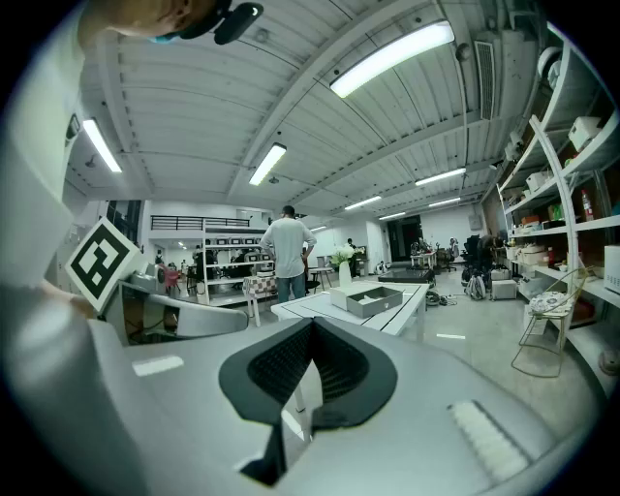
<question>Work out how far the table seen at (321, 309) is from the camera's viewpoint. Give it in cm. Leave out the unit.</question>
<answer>63.7</answer>
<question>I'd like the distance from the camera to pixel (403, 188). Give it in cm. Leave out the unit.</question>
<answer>355.2</answer>
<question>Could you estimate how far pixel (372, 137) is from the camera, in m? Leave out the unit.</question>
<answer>1.929</answer>
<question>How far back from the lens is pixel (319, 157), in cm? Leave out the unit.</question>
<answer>245.7</answer>
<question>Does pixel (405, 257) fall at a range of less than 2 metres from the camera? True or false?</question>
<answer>False</answer>
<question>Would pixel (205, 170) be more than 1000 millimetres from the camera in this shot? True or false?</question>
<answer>True</answer>
